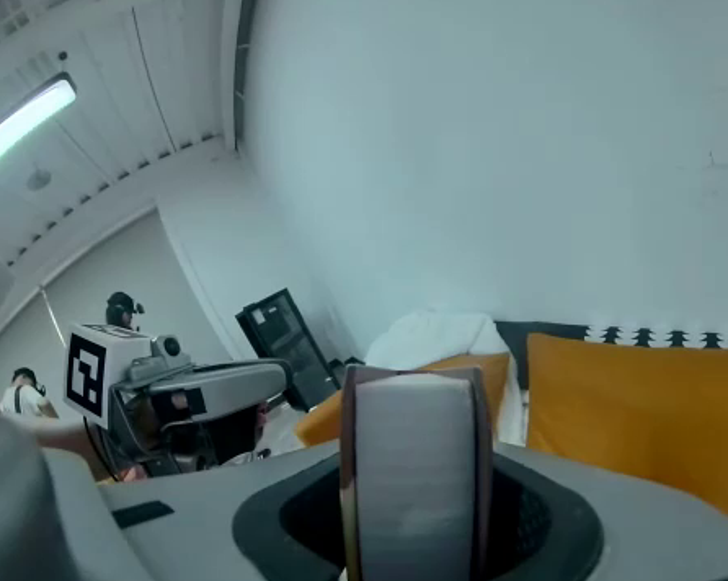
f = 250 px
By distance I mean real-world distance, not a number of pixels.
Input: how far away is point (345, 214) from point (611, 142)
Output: 108.5 centimeters
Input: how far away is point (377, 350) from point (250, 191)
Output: 239.3 centimeters
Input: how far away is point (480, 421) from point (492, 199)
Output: 58.5 centimeters
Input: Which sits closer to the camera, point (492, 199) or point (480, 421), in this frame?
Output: point (480, 421)
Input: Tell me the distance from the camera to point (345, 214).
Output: 121.8 centimeters
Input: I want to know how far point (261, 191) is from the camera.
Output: 255.2 centimeters
